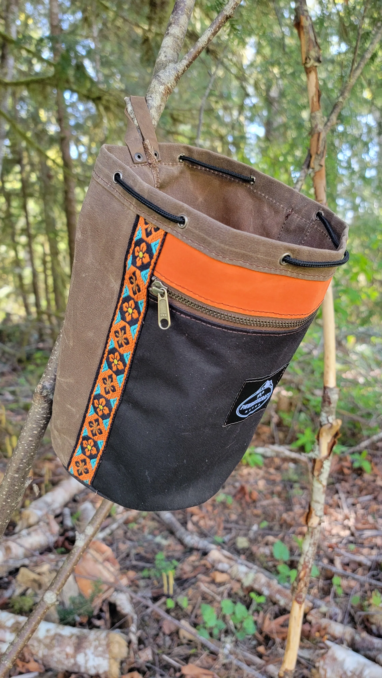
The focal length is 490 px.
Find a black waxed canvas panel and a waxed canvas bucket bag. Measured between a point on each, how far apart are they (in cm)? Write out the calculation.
Black waxed canvas panel: at (184, 411), depth ≈ 34.0 cm
Waxed canvas bucket bag: at (180, 317), depth ≈ 31.7 cm
Difference across the image ≈ 6.4 cm
Depth difference = 34.0 − 31.7 = 2.3 cm
Straight-line distance = √(difference across the image² + depth difference²) = √(6.4² + 2.3²) = 6.8 cm
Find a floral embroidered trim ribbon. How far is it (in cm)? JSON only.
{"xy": [117, 350], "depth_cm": 34.1}
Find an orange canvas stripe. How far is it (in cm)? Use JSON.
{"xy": [236, 283], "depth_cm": 30.9}
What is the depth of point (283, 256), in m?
0.307
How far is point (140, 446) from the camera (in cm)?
35.5
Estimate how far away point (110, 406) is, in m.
0.355
